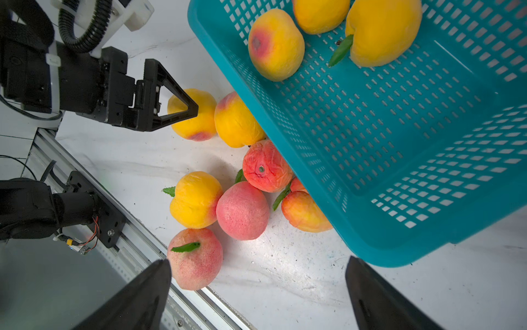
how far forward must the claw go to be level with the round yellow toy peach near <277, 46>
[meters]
0.209 meters
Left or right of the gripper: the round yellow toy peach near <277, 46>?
Right
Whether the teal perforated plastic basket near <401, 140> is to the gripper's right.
Yep
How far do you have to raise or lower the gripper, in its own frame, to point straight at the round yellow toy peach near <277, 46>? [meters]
Up by 0.109 meters
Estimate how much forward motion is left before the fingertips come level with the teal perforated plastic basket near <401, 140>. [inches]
6.5 inches
